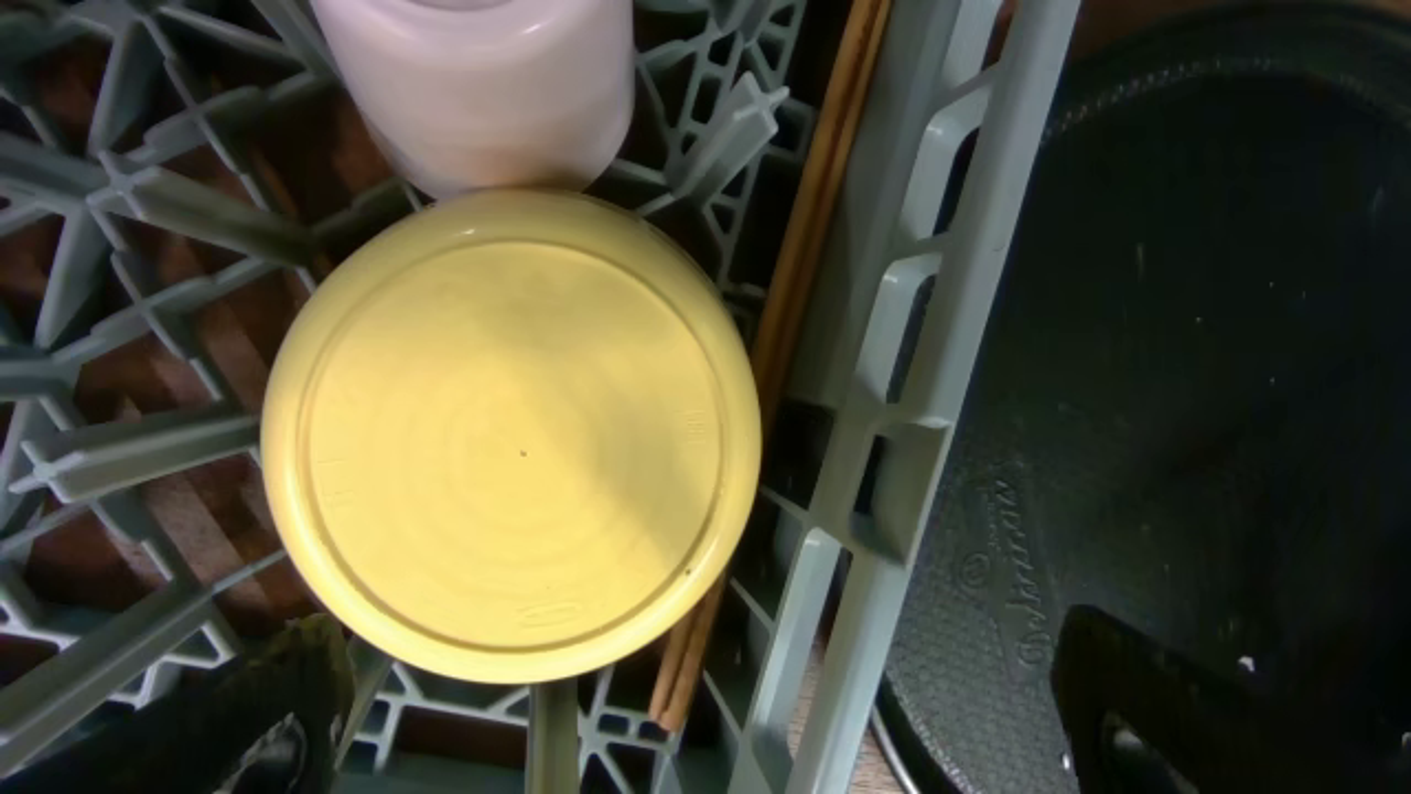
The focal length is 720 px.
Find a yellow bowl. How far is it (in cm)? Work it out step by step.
Pixel: (512, 440)
Endpoints: (277, 516), (745, 360)
Span in pixels = sqrt((745 - 277)^2 + (516 - 360)^2) = 493 px
Physical span: about 9.5 cm
Depth = focal length * physical span / span in pixels = 720 * 9.5 / 493 = 13.9 cm
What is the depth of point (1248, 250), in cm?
27.9
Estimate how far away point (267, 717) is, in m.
0.078
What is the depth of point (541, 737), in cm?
18.2
